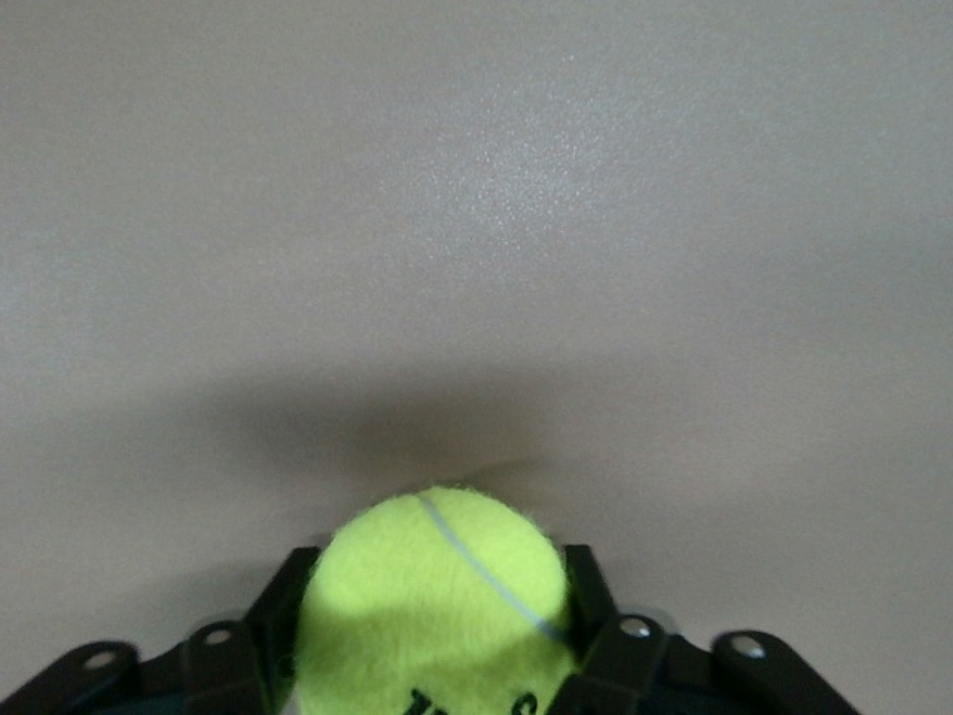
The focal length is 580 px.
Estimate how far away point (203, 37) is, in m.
0.148
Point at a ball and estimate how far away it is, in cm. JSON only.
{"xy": [435, 604], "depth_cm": 11.8}
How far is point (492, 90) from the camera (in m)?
0.151
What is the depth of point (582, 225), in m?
0.156
